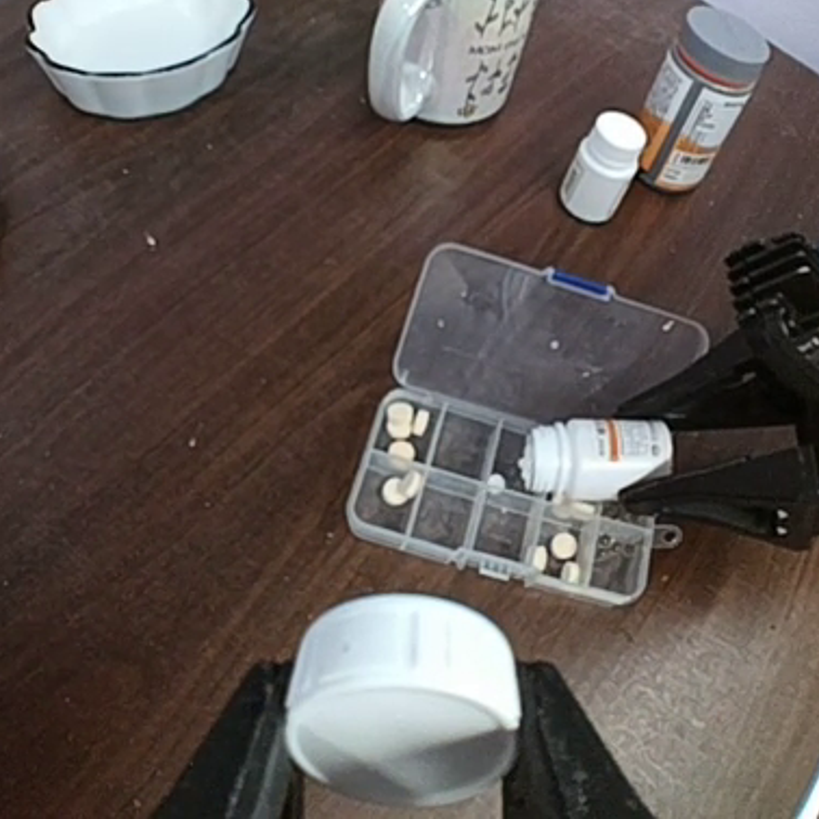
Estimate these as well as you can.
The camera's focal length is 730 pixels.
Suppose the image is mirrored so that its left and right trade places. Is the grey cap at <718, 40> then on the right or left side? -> Left
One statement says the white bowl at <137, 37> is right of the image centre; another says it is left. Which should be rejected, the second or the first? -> The first
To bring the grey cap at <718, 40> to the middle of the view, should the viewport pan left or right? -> Right
